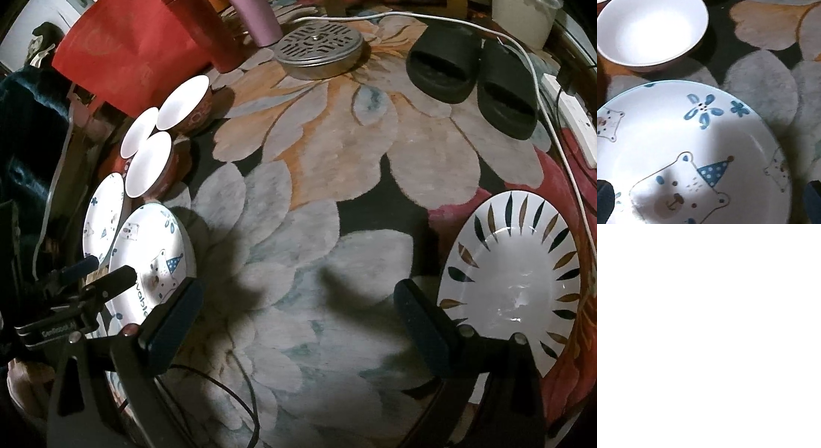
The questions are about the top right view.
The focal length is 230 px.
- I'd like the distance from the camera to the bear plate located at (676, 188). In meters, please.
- 0.188 m
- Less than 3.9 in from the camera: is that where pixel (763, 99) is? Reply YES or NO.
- NO
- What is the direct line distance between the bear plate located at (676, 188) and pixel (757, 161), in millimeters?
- 75 mm
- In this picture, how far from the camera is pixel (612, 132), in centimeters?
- 19.1 cm
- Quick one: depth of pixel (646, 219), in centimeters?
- 17.7 cm
